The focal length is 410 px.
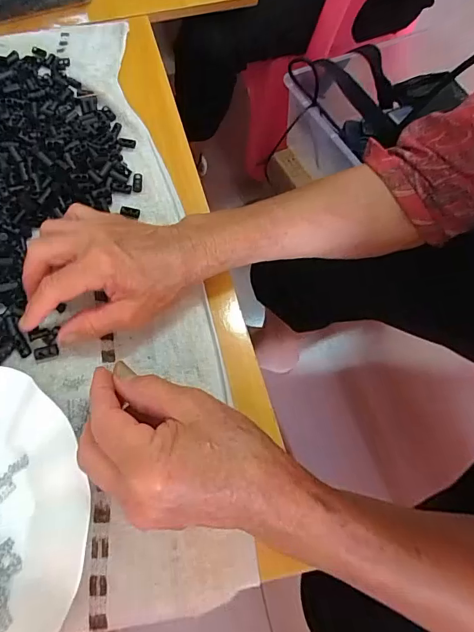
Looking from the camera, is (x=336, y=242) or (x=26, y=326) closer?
(x=26, y=326)

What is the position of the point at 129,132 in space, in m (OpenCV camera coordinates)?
(-0.113, -0.198, 0.386)

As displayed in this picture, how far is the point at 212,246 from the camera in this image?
0.306 m

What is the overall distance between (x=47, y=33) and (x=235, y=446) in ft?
1.711

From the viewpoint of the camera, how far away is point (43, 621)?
26.1 centimetres

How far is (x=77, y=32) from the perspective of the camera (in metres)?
0.434

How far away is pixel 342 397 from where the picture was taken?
0.856 metres

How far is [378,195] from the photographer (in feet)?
1.146

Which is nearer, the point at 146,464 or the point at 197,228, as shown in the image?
the point at 146,464

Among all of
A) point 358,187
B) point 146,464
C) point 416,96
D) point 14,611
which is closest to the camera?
point 146,464

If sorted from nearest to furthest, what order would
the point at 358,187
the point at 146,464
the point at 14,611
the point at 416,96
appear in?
1. the point at 146,464
2. the point at 14,611
3. the point at 358,187
4. the point at 416,96

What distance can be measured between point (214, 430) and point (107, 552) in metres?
0.121

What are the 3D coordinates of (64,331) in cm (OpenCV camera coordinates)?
(-13.3, 0.8, 29.9)

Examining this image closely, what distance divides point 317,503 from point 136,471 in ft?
0.319

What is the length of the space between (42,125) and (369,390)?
0.728 m

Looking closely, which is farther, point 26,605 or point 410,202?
point 410,202

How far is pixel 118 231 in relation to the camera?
0.936 feet

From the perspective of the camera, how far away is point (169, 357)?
0.332m

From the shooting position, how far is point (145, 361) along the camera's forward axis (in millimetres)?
328

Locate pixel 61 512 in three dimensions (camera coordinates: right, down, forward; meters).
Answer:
(-0.118, 0.121, 0.283)

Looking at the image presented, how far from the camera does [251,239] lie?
0.319 m

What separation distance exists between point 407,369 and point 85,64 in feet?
2.482

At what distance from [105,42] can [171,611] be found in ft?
1.815
